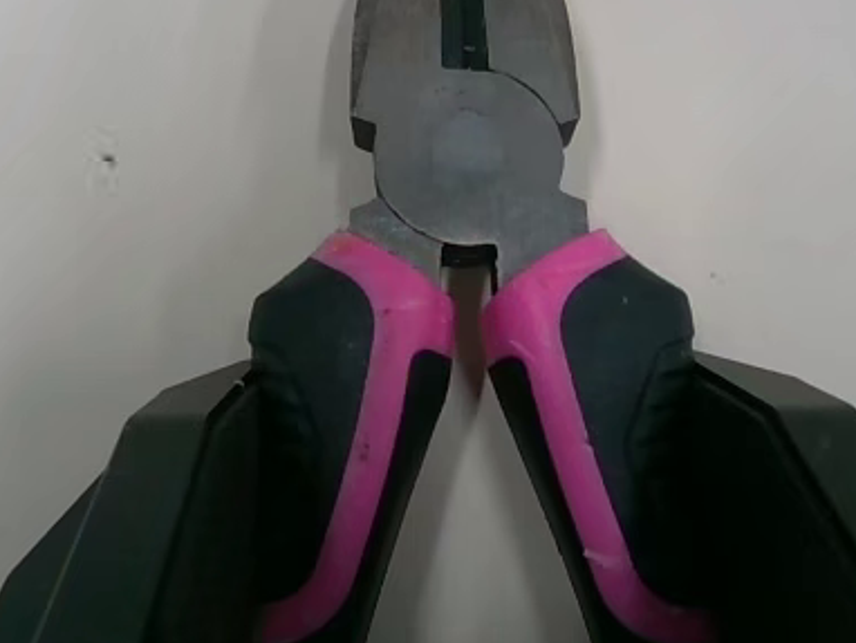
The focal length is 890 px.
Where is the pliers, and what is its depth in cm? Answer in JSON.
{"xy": [462, 48], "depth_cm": 10.5}
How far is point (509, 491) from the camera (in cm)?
10.3
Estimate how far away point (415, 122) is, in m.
0.102
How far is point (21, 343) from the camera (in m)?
0.120
